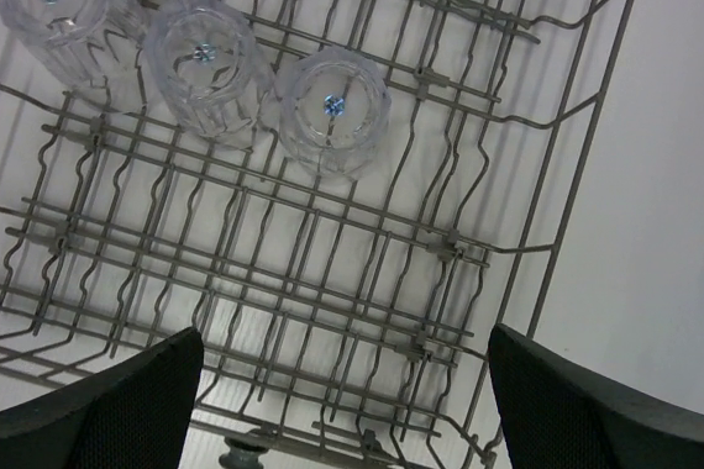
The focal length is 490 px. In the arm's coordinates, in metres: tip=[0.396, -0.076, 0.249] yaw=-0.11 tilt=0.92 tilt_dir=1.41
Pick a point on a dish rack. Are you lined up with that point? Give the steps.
Dish rack: pixel (343, 305)
Where the gripper would land, going straight down: (323, 311)
Gap right in the image ≈ 0.016 m
Gap up in the image ≈ 0.005 m
Image right, in the arm's axes = (cos(yaw), sin(yaw)) = (cos(-0.11), sin(-0.11)) = (0.994, -0.110)
Image up, in the arm's axes = (-sin(yaw), cos(yaw)) = (0.110, 0.994)
Move = gap right · image right + gap up · image up = 0.016 · (0.994, -0.110) + 0.005 · (0.110, 0.994) = (0.016, 0.003) m
Target = tip + move = (0.396, -0.076) + (0.016, 0.003) = (0.412, -0.073) m
Length of the move = √(0.016² + 0.003²) = 0.016 m
Lined up (within 0.02 m)? 0.016 < 0.02, so yes
